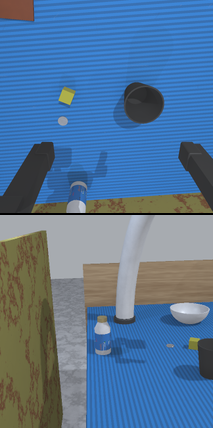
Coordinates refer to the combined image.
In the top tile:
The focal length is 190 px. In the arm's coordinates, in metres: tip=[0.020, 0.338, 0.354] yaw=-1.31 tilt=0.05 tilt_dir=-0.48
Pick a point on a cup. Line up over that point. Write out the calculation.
Cup: pixel (142, 103)
Where the gripper would land: (104, 76)
Offset right in the image ≈ 0.097 m
Offset up in the image ≈ -0.066 m
Image right, in the arm's axes = (cos(yaw), sin(yaw)) = (cos(-1.31), sin(-1.31)) = (0.258, -0.966)
Image up, in the arm's axes = (-sin(yaw), cos(yaw)) = (0.966, 0.258)
Move = offset right * image right + offset up * image up = 0.097 * (0.258, -0.966) + (-0.066) * (0.966, 0.258) = (-0.039, -0.111) m
New position = tip + move = (0.020, 0.338) + (-0.039, -0.111) = (-0.019, 0.227) m
Length of the move = sqrt((-0.039)^2 + (-0.111)^2) = 0.118 m
Lined up before the move (within 0.02 m)? 0.118 >= 0.02, so no
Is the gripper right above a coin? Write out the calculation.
Coin: pixel (62, 120)
Where the gripper would land: (104, 76)
Offset right in the image ≈ -0.105 m
Offset up in the image ≈ -0.116 m
Image right, in the arm's axes = (cos(yaw), sin(yaw)) = (cos(-1.31), sin(-1.31)) = (0.258, -0.966)
Image up, in the arm's axes = (-sin(yaw), cos(yaw)) = (0.966, 0.258)
Move = offset right * image right + offset up * image up = -0.105 * (0.258, -0.966) + (-0.116) * (0.966, 0.258) = (-0.139, 0.072) m
New position = tip + move = (0.020, 0.338) + (-0.139, 0.072) = (-0.119, 0.410) m
Length of the move = sqrt((-0.139)^2 + 0.072^2) = 0.157 m
Lined up (within 0.02 m)? 0.157 >= 0.02, so no
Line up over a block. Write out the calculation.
Block: pixel (66, 95)
Where the gripper would land: (104, 76)
Offset right in the image ≈ -0.086 m
Offset up in the image ≈ -0.039 m
Image right, in the arm's axes = (cos(yaw), sin(yaw)) = (cos(-1.31), sin(-1.31)) = (0.258, -0.966)
Image up, in the arm's axes = (-sin(yaw), cos(yaw)) = (0.966, 0.258)
Move = offset right * image right + offset up * image up = -0.086 * (0.258, -0.966) + (-0.039) * (0.966, 0.258) = (-0.060, 0.073) m
New position = tip + move = (0.020, 0.338) + (-0.060, 0.073) = (-0.040, 0.411) m
Length of the move = sqrt((-0.060)^2 + 0.073^2) = 0.094 m
Lined up before the move (within 0.02 m)? 0.094 >= 0.02, so no
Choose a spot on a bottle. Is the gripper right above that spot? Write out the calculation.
Bottle: pixel (77, 198)
Where the gripper would land: (104, 76)
Offset right in the image ≈ -0.071 m
Offset up in the image ≈ -0.311 m
Image right, in the arm's axes = (cos(yaw), sin(yaw)) = (cos(-1.31), sin(-1.31)) = (0.258, -0.966)
Image up, in the arm's axes = (-sin(yaw), cos(yaw)) = (0.966, 0.258)
Move = offset right * image right + offset up * image up = -0.071 * (0.258, -0.966) + (-0.311) * (0.966, 0.258) = (-0.319, -0.012) m
New position = tip + move = (0.020, 0.338) + (-0.319, -0.012) = (-0.299, 0.326) m
Length of the move = sqrt((-0.319)^2 + (-0.012)^2) = 0.319 m
Lined up (within 0.02 m)? 0.319 >= 0.02, so no
